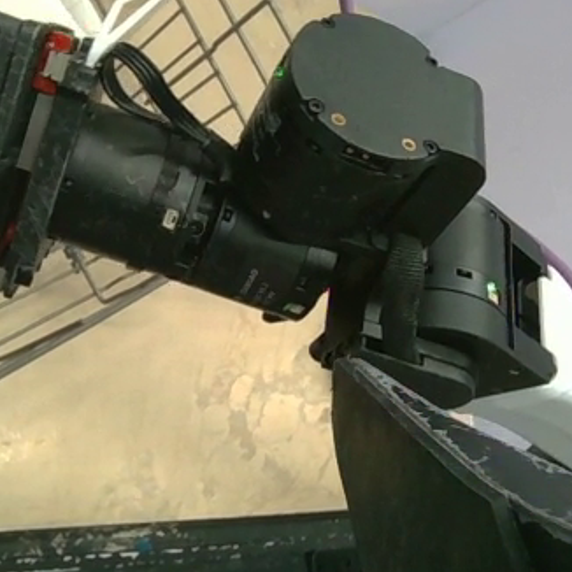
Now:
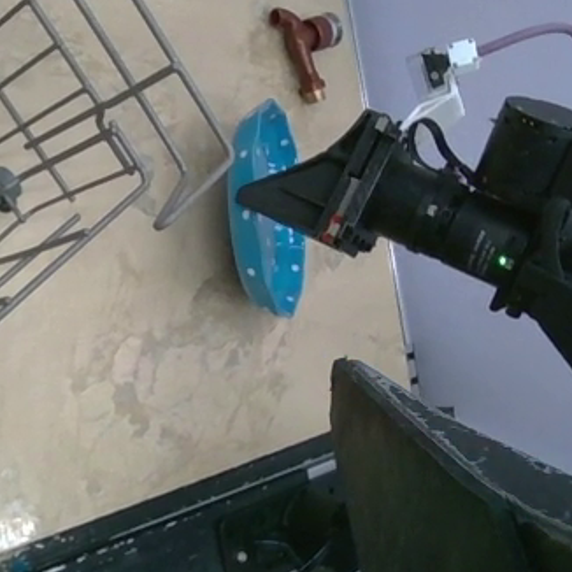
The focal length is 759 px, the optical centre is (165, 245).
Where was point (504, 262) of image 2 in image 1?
moved
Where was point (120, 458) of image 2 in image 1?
[230, 473]
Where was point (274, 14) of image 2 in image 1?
hidden
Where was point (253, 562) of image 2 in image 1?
out of view
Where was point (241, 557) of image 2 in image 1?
out of view
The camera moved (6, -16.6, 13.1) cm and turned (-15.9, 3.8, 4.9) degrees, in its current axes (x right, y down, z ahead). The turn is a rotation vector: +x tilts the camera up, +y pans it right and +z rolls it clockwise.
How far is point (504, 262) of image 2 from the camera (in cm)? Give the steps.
Match in image 1: it moved, so can't triangulate
Depth ≈ 48.7 cm
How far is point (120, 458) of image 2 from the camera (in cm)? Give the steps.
Match in image 1: (230, 473)
Lens distortion: small
With the camera's turn undone = (230, 473) rotated by (15.9, -3.8, -4.9) degrees = (187, 252)
Parallax in y = 252 - 458 = -206 px
Pixels from centre = 252 - 245 = 7 px
Depth = (focal length · move down - pixels from centre · move ahead) / parallax = (759 · (-16.6) - 7 · 13.1) / (-206) = (-12599.4 - 91.7) / (-206) = -12691.1 / (-206) = 61.6 cm
